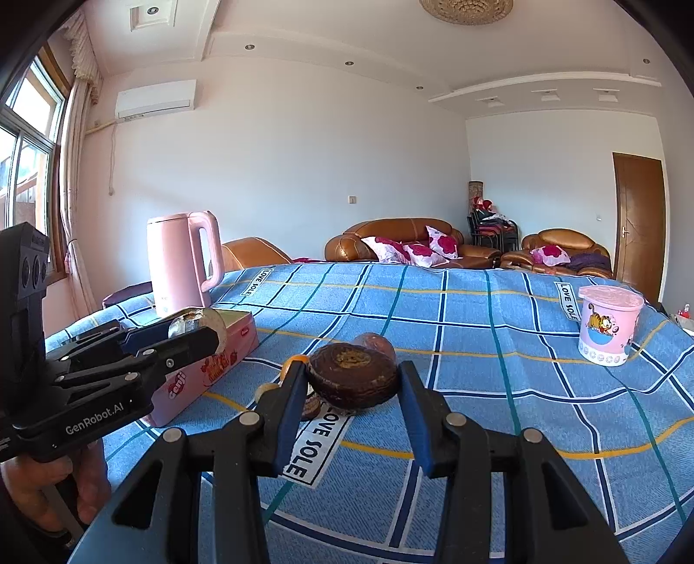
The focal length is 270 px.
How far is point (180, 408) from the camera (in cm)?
20.9
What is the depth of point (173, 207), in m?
1.88
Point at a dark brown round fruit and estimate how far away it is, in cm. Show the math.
Position in the image: (352, 375)
Edge pixels: (313, 387), (395, 362)
Apparent span = sqrt((395 - 313)^2 + (387 - 362)^2) = 86 px
Physical span: about 3.7 cm
Distance = focal length * physical span / apparent span = 270 * 3.7 / 86 = 11.6 cm
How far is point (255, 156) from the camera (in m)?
2.19
